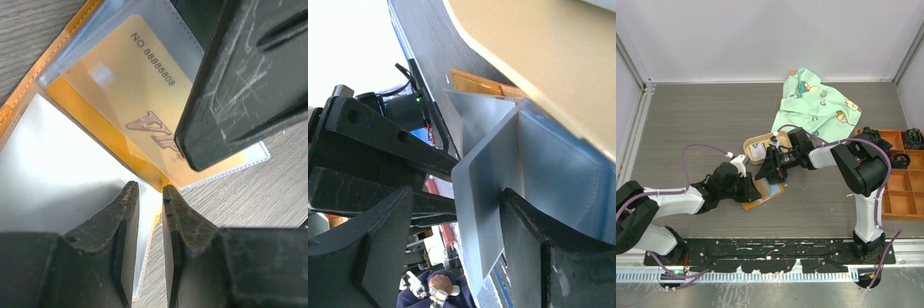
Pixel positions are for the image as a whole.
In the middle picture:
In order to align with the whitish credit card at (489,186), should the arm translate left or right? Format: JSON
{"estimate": "right"}
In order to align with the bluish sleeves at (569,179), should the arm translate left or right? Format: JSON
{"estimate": "right"}
